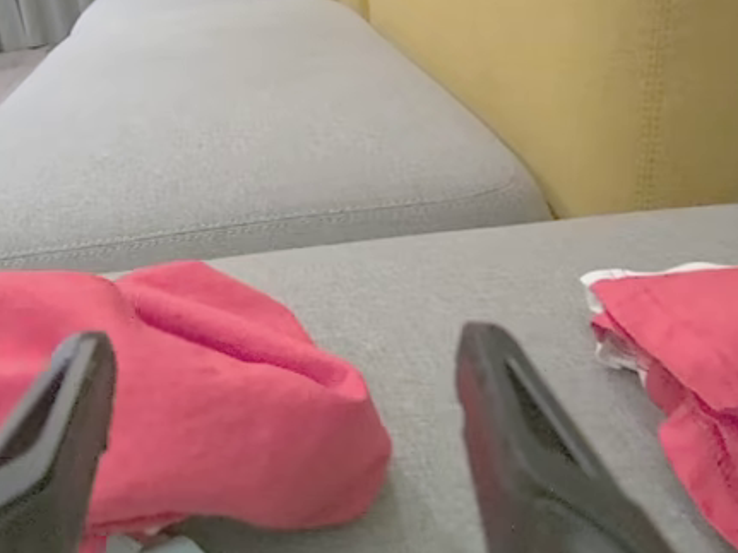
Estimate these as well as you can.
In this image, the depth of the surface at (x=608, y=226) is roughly fifty centimetres.
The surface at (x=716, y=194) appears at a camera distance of sixty-four centimetres.
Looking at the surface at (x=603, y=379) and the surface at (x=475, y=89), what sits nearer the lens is the surface at (x=603, y=379).
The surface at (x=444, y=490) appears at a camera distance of twenty-eight centimetres.
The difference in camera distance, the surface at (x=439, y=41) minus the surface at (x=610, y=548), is one hundred one centimetres.
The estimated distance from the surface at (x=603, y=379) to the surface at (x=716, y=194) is thirty-six centimetres.
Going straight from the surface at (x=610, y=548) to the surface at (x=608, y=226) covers forty-four centimetres.
